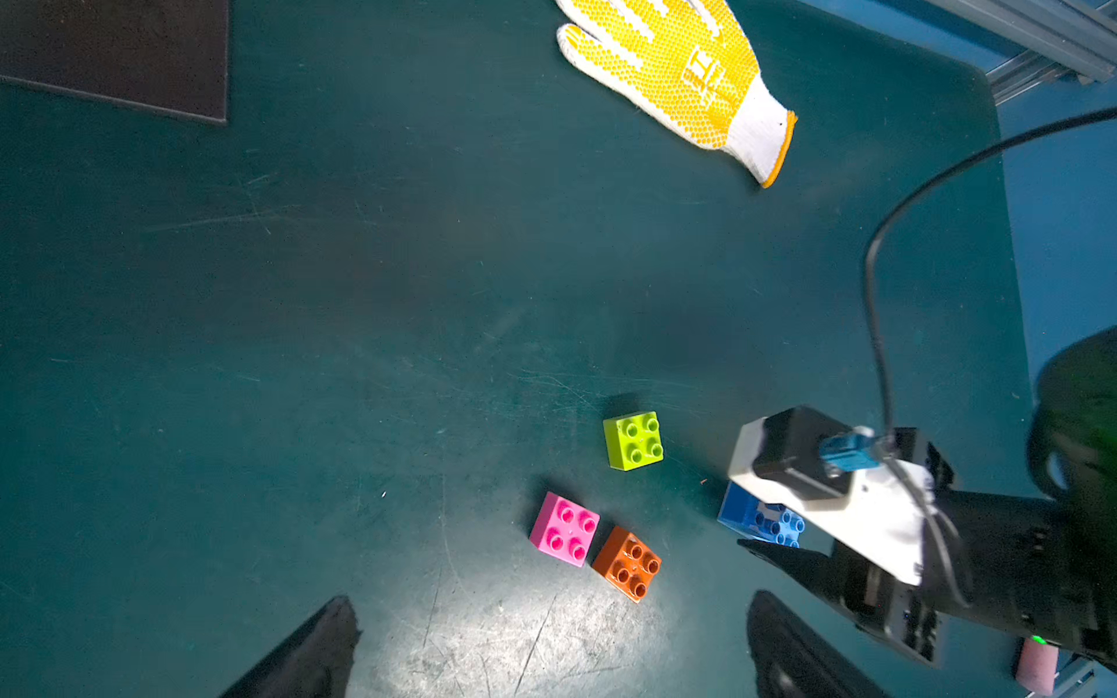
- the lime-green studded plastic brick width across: 4 centimetres.
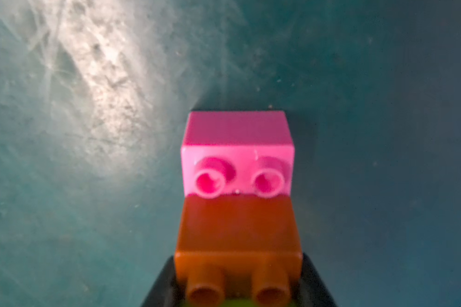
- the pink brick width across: 3 centimetres.
